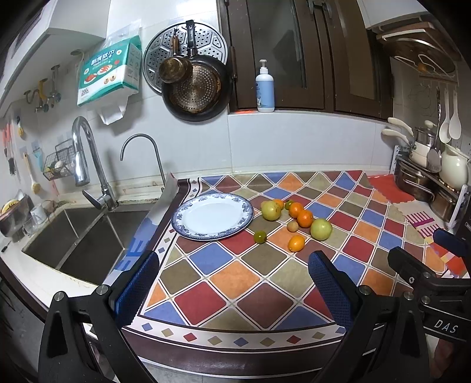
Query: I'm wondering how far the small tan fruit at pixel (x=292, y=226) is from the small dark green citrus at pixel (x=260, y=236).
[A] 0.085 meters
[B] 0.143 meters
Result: [A]
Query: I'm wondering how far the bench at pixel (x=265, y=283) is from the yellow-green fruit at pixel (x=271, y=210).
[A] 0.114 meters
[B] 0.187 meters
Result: [B]
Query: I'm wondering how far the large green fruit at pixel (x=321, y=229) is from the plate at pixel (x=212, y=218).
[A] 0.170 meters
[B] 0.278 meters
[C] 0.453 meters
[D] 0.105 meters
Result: [B]
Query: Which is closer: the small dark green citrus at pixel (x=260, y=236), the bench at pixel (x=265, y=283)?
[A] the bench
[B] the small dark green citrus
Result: [A]
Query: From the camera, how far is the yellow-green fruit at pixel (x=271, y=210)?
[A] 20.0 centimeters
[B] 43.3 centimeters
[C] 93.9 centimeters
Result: [B]
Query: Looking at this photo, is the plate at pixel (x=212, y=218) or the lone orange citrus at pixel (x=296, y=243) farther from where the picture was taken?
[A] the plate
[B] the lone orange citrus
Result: [A]
